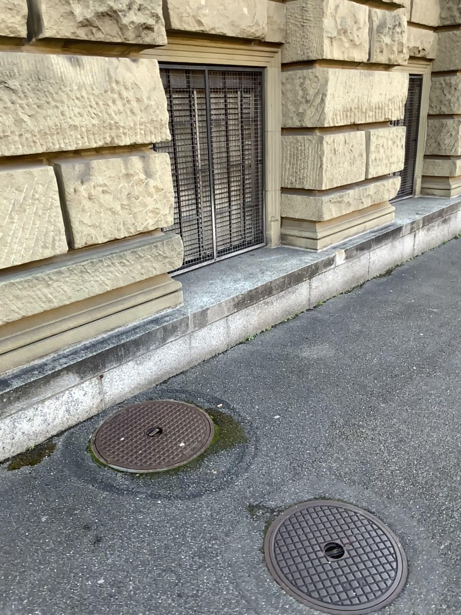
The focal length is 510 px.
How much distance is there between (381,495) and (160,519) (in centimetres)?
98

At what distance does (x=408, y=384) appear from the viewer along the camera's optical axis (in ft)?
10.4

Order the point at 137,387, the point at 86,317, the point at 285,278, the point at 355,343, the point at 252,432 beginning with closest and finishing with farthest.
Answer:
1. the point at 252,432
2. the point at 86,317
3. the point at 137,387
4. the point at 355,343
5. the point at 285,278

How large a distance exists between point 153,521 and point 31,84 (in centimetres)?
204

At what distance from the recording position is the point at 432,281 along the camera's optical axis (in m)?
4.98

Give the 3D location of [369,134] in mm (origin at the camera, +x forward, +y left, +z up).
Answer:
(4898, -1354, 1604)

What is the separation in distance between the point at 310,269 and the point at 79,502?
108 inches

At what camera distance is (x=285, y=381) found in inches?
127

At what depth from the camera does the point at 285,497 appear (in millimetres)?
2250

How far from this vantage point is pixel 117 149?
2801mm

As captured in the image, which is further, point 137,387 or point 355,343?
point 355,343

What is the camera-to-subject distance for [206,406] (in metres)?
2.97

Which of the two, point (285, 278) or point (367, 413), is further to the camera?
point (285, 278)

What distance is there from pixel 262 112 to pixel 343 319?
1.94 meters

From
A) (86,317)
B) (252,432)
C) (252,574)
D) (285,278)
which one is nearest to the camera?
(252,574)

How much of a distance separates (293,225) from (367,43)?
5.68ft

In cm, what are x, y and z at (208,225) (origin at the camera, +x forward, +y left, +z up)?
(435, 18, 64)

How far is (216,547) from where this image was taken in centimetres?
199

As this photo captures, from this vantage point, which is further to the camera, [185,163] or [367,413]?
[185,163]

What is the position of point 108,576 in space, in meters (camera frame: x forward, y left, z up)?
(1.87, 0.45, -1.02)

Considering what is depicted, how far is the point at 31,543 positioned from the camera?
202 cm

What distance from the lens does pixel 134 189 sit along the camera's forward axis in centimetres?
296

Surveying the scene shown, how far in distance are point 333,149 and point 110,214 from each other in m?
2.45
